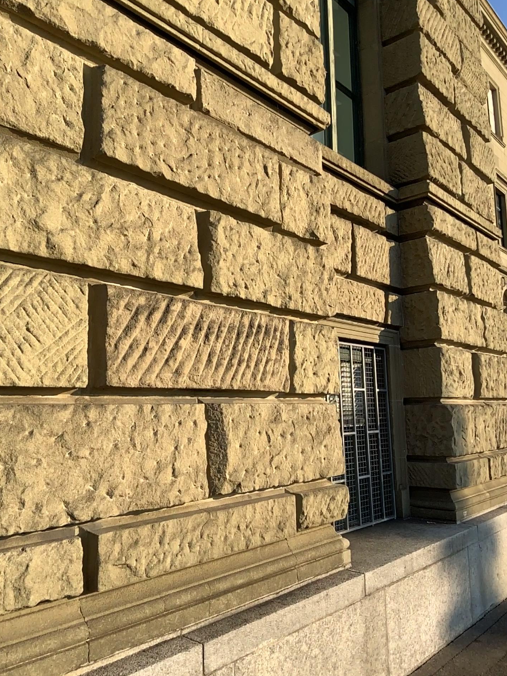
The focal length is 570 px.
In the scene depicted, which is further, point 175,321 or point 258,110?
point 258,110

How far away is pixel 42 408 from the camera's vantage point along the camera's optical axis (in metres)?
2.09

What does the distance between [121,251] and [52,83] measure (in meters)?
0.75

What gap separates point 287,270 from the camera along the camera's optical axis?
3.44 m

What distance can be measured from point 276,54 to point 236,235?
1.36 meters

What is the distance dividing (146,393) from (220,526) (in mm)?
771

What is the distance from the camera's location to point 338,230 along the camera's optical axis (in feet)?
14.7

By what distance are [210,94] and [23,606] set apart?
2.62 metres

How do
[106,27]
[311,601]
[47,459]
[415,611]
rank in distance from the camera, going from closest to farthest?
[47,459], [106,27], [311,601], [415,611]

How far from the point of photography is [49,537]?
209 cm

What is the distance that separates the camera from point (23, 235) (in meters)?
2.12

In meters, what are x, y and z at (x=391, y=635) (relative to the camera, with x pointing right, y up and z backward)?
(0.86, -1.87, -3.58)

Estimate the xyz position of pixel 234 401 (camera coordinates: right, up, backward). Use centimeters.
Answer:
(-10, -33, -293)

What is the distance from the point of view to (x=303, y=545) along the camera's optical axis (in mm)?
3207

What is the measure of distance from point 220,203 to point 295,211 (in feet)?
2.42

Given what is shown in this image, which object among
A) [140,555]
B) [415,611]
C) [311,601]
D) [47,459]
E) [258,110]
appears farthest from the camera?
[415,611]

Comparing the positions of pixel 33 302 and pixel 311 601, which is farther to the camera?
pixel 311 601

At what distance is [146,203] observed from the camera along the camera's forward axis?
2.61 m

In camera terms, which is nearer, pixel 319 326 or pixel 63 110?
pixel 63 110

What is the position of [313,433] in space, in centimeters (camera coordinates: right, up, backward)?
(36, -56, -335)

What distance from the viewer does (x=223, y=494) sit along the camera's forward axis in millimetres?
2825

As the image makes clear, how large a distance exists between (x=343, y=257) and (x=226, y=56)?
185 centimetres

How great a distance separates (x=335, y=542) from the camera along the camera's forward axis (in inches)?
135
